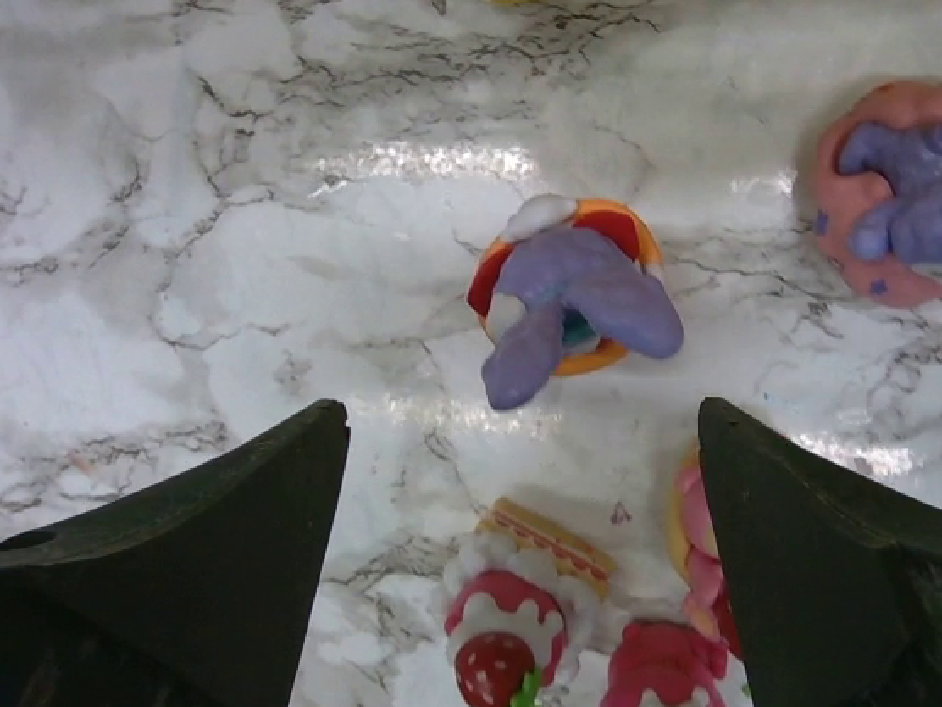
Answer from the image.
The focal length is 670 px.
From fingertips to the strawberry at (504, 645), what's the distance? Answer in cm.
The strawberry at (504, 645) is 7.2cm away.
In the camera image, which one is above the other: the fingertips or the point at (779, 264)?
In the camera image, the point at (779, 264) is above the fingertips.
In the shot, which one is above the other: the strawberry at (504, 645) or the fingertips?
In the shot, the fingertips are above the strawberry at (504, 645).
